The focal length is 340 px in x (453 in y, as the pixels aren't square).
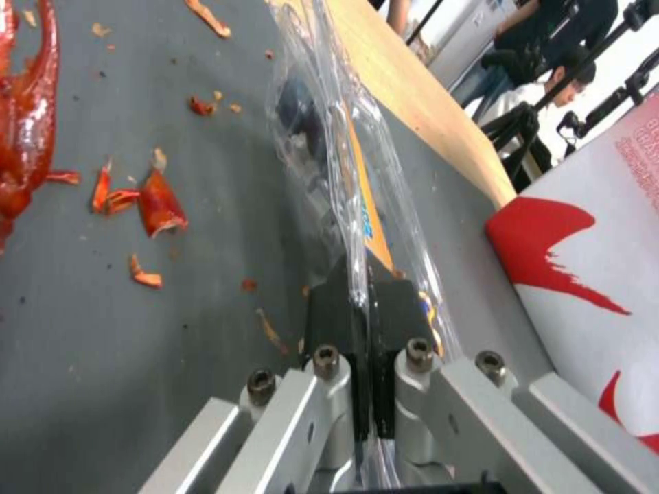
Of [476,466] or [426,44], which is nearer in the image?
[476,466]

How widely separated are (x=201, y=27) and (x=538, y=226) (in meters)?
0.37

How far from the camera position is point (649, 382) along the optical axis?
316mm

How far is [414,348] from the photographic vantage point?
0.333 feet

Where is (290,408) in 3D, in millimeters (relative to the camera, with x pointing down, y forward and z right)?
(29, 81, -9)

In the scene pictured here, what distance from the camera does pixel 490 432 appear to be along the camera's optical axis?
6.8 centimetres

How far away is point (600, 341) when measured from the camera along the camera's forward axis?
33.9cm

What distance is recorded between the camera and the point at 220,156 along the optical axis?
0.530ft

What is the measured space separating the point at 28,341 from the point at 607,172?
1.478 feet

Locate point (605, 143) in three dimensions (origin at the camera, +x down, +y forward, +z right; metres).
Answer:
(-0.083, 0.342, 0.289)

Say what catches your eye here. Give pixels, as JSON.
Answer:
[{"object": "lid", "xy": [357, 178]}]

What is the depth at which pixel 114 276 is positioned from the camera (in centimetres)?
10.7

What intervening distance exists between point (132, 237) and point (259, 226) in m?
0.06

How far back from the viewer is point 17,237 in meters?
0.09

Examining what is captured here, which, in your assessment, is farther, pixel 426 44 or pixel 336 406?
pixel 426 44

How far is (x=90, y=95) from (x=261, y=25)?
15.0 cm

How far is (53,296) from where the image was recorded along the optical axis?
0.307ft

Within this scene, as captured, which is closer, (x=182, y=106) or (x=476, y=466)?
(x=476, y=466)
